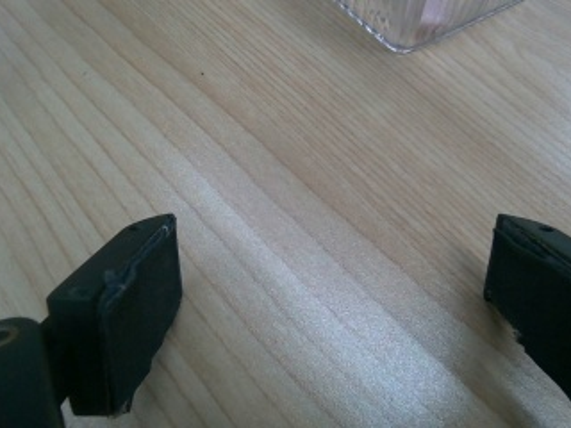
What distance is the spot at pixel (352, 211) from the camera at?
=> About 11.3cm.
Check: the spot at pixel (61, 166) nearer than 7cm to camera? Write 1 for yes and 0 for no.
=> 0
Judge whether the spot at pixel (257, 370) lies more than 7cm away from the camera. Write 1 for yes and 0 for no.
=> 1
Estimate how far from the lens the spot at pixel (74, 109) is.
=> About 13.7cm.
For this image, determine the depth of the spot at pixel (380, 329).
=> About 9.7cm.
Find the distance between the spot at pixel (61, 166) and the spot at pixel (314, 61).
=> About 9.4cm.
